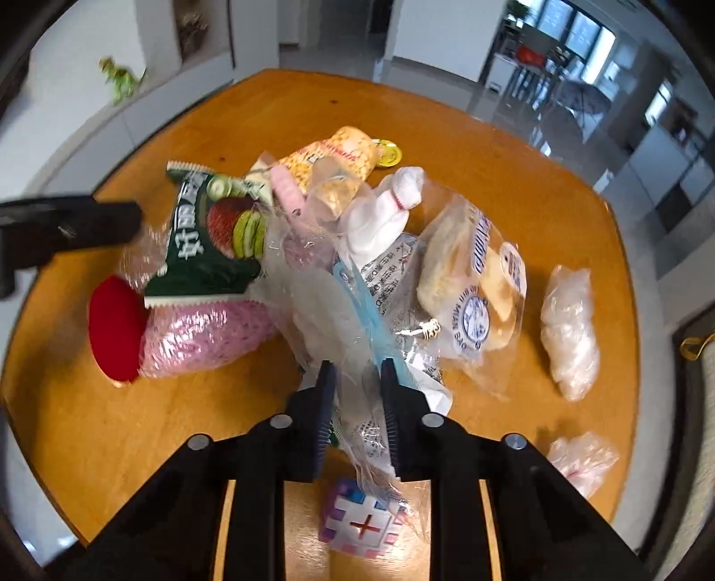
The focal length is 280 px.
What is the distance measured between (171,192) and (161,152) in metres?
0.120

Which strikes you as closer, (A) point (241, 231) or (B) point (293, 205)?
(A) point (241, 231)

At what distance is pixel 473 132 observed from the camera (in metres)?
0.361

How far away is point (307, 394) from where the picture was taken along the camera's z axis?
0.091 metres

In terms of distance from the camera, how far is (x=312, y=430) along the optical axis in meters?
0.075

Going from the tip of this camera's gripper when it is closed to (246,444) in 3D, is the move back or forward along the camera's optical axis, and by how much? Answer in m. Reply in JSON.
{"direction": "back", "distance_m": 0.064}

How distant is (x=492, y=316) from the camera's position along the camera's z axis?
0.548ft

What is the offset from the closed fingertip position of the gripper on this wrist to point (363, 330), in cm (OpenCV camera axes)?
(0.1, -2.2, 0.1)

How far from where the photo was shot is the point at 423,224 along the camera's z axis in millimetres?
252

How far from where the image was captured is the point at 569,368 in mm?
177

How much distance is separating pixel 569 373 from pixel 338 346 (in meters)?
0.199

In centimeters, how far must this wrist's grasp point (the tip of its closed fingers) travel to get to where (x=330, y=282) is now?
4.9

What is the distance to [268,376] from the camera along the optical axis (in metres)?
0.182

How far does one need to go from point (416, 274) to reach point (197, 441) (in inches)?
5.97

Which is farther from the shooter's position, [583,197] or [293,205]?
[583,197]

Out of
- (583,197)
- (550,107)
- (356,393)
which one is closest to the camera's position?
(356,393)

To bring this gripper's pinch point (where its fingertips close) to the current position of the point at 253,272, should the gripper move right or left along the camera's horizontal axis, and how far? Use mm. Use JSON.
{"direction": "left", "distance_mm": 62}

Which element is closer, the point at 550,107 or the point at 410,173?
the point at 410,173

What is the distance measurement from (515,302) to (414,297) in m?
0.086

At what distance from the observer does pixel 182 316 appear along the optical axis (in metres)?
0.152

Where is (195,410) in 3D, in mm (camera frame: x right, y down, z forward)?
(-119, 80, 163)

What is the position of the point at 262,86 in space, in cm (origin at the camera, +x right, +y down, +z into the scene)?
(-17.8, -39.6, 37.4)

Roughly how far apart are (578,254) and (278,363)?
0.375m

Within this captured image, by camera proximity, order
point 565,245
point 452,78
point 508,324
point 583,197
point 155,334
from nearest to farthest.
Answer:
point 155,334 < point 508,324 < point 565,245 < point 583,197 < point 452,78

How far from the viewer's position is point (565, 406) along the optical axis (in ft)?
0.630

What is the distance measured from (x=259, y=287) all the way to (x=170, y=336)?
0.074 m

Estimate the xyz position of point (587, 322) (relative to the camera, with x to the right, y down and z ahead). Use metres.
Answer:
(0.194, 0.019, 0.173)
